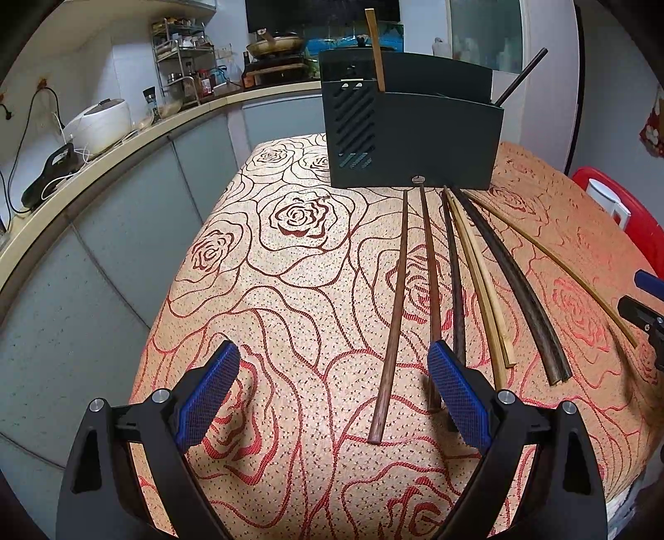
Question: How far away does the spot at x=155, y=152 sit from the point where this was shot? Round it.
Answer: 53 centimetres

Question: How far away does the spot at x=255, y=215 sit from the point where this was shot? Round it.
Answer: 26 centimetres

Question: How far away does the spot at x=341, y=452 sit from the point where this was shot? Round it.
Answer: 10 centimetres

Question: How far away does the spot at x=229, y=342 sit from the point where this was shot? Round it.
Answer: 11 centimetres

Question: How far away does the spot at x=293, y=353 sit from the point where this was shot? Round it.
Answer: 15 centimetres

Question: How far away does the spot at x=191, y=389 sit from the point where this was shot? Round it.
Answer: 7 centimetres

